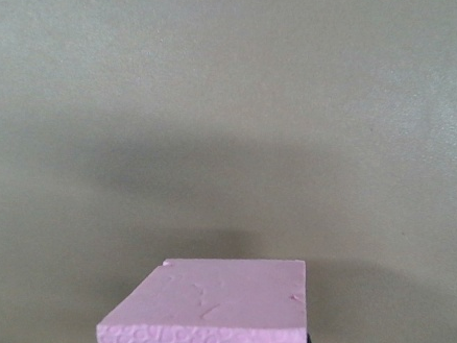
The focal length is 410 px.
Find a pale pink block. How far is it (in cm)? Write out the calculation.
Location: (209, 333)
Edges: (98, 336), (306, 340)
Size in the image = sqrt((306 - 98)**2 + (340 - 336)**2) = 208 px
Physical size ~ 5.8 cm
Distance from the camera = focal length * physical size / size in the image = 410 * 5.8 / 208 = 11.4 cm
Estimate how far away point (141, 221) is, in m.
0.243
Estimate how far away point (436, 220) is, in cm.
20.9
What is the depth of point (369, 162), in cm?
21.2
